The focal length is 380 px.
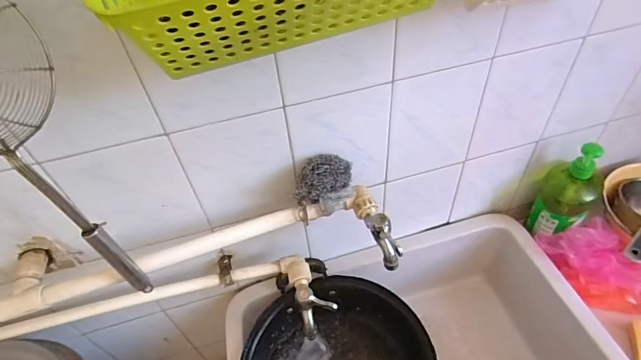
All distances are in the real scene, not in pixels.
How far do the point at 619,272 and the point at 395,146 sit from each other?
1.519ft

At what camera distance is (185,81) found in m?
0.44

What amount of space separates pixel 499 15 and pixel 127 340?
0.95 meters

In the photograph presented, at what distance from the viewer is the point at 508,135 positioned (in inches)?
25.80

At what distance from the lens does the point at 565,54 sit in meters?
0.57

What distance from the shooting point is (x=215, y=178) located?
1.843ft

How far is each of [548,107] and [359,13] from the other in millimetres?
467

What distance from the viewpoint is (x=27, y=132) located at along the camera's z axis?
35.3 centimetres

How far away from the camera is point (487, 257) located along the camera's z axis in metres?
0.85

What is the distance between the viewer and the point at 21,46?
0.32m

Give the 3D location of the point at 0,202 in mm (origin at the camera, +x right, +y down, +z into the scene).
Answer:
(-401, 28, 480)

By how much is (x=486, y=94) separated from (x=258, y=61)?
0.35 meters

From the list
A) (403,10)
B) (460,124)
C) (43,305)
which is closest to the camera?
(403,10)

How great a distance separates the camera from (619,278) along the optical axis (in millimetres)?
670

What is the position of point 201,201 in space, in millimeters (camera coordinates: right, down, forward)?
(-179, 33, 576)

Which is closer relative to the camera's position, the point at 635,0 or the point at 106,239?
the point at 106,239

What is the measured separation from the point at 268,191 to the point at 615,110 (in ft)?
2.11

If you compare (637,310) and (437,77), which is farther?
(637,310)

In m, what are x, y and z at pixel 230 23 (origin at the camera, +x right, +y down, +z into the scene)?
(-0.065, -0.112, 0.274)

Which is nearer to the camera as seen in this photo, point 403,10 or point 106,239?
point 403,10

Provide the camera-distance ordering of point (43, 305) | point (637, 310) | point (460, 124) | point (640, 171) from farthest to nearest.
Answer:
point (640, 171) > point (637, 310) > point (460, 124) > point (43, 305)

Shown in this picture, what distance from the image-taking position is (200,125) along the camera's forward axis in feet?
1.60

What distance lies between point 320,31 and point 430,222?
0.54 metres
